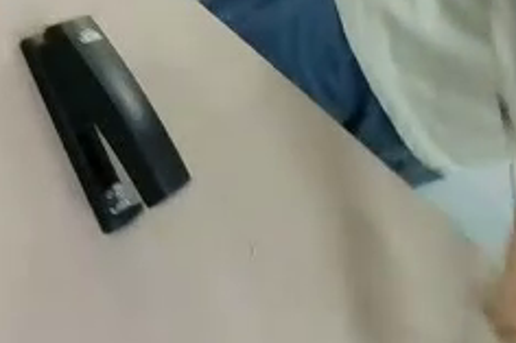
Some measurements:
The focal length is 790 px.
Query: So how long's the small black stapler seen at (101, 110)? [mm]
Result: 111
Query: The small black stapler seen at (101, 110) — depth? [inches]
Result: 16.3
